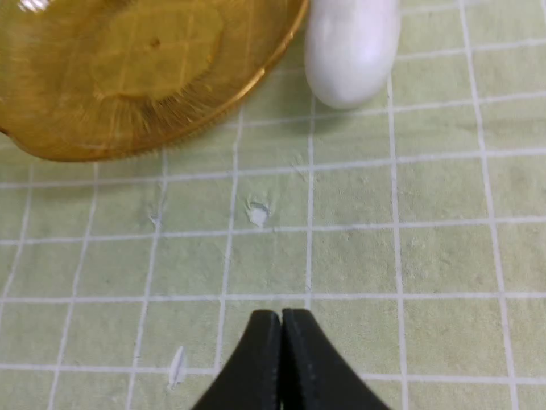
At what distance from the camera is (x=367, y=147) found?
0.307 m

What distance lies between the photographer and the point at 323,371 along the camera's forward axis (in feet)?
0.283

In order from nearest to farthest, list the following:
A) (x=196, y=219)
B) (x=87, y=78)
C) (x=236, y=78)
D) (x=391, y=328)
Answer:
(x=391, y=328)
(x=196, y=219)
(x=236, y=78)
(x=87, y=78)

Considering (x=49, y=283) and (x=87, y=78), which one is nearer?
(x=49, y=283)

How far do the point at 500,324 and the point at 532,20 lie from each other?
0.634 feet

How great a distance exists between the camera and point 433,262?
0.881 ft

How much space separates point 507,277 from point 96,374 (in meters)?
0.224

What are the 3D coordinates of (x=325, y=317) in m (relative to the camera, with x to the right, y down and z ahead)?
(0.027, 0.059, 0.270)

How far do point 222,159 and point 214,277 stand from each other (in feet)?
0.257

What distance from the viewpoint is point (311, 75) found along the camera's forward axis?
303 mm

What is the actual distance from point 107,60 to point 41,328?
0.206 metres

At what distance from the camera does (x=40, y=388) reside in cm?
29.2

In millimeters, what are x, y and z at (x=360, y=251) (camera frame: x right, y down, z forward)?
(47, 25, 281)

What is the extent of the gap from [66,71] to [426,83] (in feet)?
0.883

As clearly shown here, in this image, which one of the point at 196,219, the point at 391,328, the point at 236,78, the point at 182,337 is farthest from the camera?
the point at 236,78

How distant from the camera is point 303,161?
1.031 ft

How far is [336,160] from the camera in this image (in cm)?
30.9

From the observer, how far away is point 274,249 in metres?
0.293

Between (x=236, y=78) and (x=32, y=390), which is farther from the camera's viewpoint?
(x=236, y=78)

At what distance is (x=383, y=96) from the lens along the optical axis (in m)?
0.323

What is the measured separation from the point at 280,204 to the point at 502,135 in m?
0.130

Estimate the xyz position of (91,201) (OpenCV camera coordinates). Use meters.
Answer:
(-0.120, -0.002, 0.339)

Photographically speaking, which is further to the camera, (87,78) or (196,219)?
(87,78)
